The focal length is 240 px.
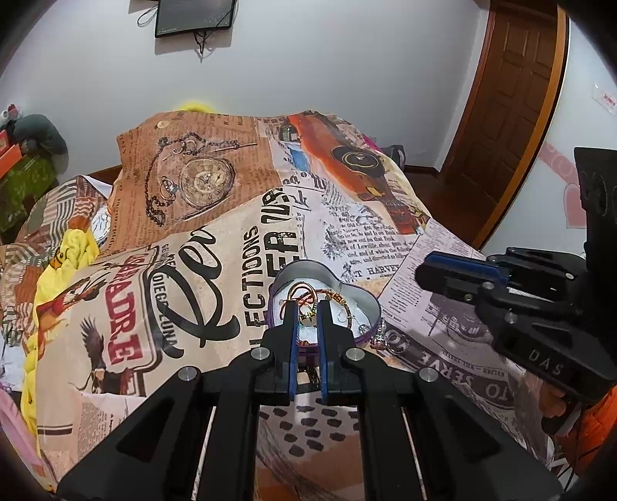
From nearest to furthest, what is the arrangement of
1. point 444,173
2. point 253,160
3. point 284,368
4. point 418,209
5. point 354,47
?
point 284,368 → point 418,209 → point 253,160 → point 354,47 → point 444,173

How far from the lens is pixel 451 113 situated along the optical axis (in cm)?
157.2

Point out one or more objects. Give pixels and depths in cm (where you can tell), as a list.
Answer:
- wooden door [513, 100]
- heart-shaped tin [366, 304]: 20.7 cm
- small gold earring [307, 316]
- ring [390, 340]
- bedspread [185, 278]: 23.6 cm

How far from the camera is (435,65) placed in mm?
1196

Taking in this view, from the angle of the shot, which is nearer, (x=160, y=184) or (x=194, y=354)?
(x=194, y=354)

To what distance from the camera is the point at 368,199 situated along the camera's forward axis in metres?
0.517

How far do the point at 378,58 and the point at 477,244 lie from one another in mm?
1302

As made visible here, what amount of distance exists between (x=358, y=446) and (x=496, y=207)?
1301 millimetres

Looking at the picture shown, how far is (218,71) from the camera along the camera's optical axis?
0.929 m

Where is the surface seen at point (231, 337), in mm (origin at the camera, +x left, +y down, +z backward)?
(71, 81, -197)

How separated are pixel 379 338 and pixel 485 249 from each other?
1.289 meters

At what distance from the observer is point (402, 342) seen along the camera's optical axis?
0.205 metres

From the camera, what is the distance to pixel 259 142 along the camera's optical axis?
1.726 ft

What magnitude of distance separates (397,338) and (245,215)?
251 millimetres

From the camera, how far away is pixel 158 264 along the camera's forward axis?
23.4 cm

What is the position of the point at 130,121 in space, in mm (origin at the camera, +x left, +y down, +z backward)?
(995, -709, -895)

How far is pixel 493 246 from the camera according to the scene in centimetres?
102.8
